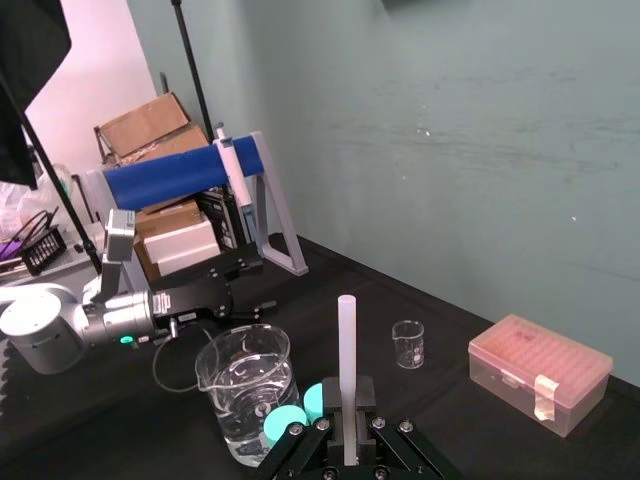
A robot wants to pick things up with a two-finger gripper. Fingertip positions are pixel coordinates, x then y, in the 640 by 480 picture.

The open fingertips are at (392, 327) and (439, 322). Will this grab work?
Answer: No

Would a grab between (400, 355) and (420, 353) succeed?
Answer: No

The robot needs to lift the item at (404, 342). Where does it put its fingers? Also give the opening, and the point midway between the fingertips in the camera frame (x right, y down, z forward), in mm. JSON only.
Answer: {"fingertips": [[386, 349], [432, 348]], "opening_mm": 58, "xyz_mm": [110, 132, 506]}

